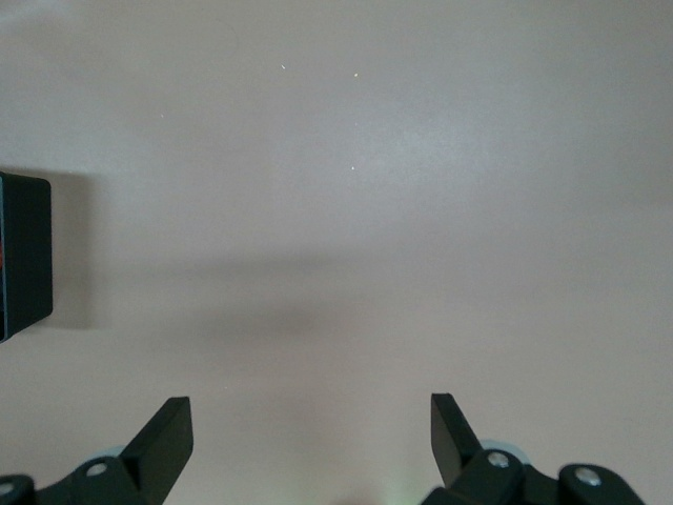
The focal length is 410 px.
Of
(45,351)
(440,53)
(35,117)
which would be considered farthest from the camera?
(45,351)

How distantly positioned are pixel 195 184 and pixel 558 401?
0.68 meters

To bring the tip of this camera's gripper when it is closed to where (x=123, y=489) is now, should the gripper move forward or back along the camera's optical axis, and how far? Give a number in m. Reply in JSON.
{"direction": "back", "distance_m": 0.067}

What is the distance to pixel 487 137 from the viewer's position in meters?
0.60

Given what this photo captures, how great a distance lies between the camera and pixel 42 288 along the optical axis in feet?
2.09

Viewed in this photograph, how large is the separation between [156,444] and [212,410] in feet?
2.07

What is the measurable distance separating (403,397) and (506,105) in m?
0.48

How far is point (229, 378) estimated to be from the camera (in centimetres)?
68.2

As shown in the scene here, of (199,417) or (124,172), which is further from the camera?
(199,417)

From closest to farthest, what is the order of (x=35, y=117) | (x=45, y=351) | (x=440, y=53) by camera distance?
(x=440, y=53), (x=35, y=117), (x=45, y=351)

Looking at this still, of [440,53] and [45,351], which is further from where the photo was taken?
[45,351]

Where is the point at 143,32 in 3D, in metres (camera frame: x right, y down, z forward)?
(-0.292, -0.331, 0.600)

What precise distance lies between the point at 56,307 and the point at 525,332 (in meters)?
0.77

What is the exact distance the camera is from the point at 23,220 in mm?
578

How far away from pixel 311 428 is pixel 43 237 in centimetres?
52.9

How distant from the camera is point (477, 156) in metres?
0.61

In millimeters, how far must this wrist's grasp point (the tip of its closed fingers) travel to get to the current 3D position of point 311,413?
564

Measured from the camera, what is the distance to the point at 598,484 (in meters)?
0.09

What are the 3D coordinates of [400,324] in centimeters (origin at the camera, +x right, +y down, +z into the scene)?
(9.8, 11.3, 65.4)

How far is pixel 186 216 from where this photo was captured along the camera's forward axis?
64.2 cm

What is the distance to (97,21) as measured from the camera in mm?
601

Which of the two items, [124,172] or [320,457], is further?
[320,457]

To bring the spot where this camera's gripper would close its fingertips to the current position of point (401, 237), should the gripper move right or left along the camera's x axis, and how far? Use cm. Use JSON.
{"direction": "right", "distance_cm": 10.7}

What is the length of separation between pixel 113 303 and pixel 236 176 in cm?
29.9

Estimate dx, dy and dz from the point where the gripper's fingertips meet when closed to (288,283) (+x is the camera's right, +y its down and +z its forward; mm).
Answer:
(-70, -13, 488)

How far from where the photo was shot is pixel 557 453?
0.68 meters

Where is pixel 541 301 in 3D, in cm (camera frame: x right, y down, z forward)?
(31.8, 7.4, 63.8)
